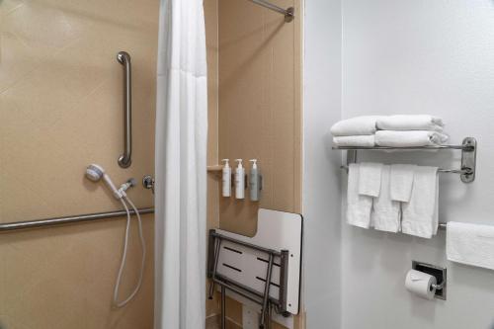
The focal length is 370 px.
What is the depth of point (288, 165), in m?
1.676
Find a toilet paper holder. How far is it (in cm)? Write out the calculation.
Pixel: (436, 274)
Opposite edges: (417, 261), (445, 299)
Apparent size = √((445 − 417)² + (299 − 261)²) = 47 px
Real size ≈ 18.1 cm
Depth = focal length × real size / apparent size = 370 × 18.1 / 47 = 142.5 cm
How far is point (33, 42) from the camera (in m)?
1.552
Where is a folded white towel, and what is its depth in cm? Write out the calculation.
Pixel: (409, 138)
Opposite edges: (375, 138), (447, 138)
Apparent size = 447 − 375 = 72 px
Real size ≈ 25.5 cm
Depth = focal length × real size / apparent size = 370 × 25.5 / 72 = 131.0 cm
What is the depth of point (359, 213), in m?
1.530
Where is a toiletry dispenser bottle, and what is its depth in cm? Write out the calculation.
Pixel: (254, 181)
Opposite edges: (253, 159), (254, 201)
Apparent size = √((254 − 253)² + (201 − 159)²) = 42 px
Real size ≈ 19.8 cm
Depth = focal length × real size / apparent size = 370 × 19.8 / 42 = 174.4 cm
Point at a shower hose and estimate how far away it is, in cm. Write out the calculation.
Pixel: (124, 252)
Opposite edges: (123, 306), (129, 199)
Apparent size = √((129 − 123)² + (306 − 199)²) = 107 px
Real size ≈ 50.7 cm
Depth = focal length × real size / apparent size = 370 × 50.7 / 107 = 175.3 cm
